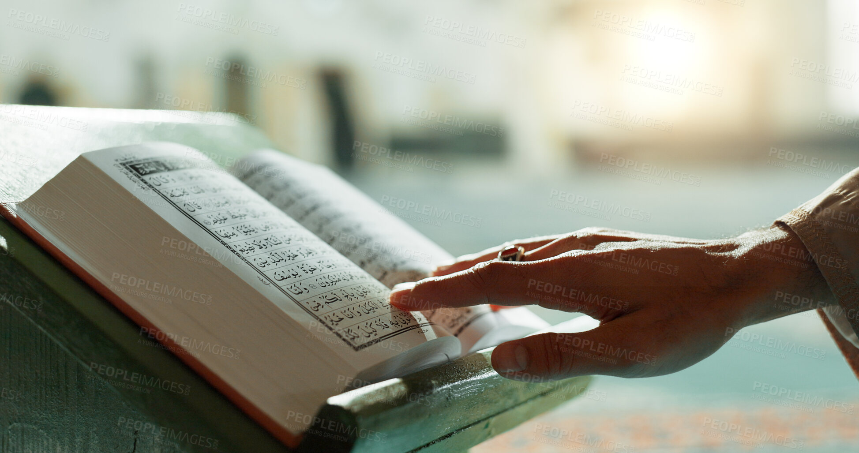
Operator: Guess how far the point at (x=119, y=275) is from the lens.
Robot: about 30.8 cm
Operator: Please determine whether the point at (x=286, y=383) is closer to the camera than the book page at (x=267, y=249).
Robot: yes
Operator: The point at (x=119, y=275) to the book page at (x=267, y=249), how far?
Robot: about 6.3 cm
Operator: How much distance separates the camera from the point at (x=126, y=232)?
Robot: about 32.0 cm
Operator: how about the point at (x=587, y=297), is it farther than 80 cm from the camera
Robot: no
